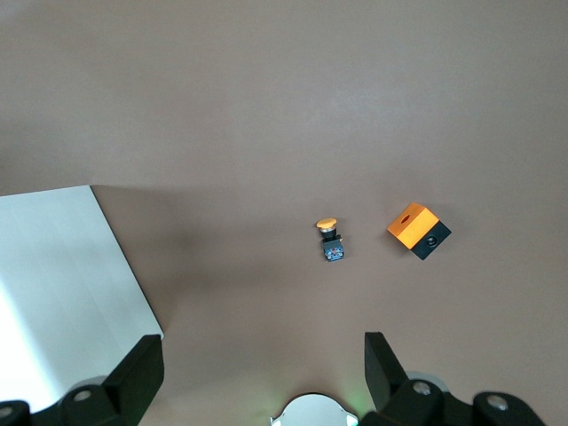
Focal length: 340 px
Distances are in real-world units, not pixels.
Question: Length of the straight line joining pixel x=153, y=90 and pixel x=303, y=39?
Answer: I'd say 29.4 cm.

Question: Please report the distance between the lens and pixel x=70, y=218.
Answer: Somewhere near 58.7 cm.

Question: Please tell me the depth of pixel x=303, y=39 as seen from the camera.
Answer: The camera is 61.5 cm from pixel x=303, y=39.

Question: I need to know: is pixel x=51, y=254 nearer the camera than pixel x=511, y=366 is?
Answer: Yep

Question: Tell me the distance between the camera and pixel x=104, y=247.
Answer: Close to 64.5 cm.

Question: I'd like the distance from the camera to pixel x=206, y=117.
Answer: I'd estimate 64.8 cm.

